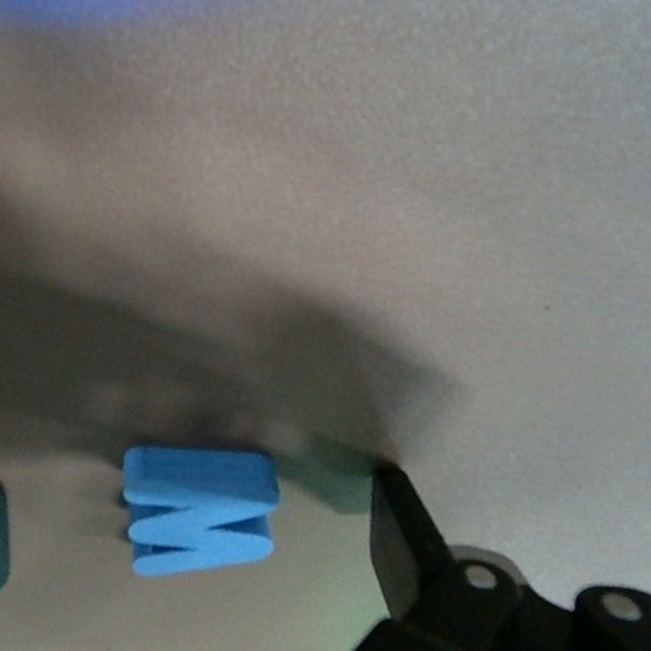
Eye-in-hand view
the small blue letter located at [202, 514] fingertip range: 3.8 cm.
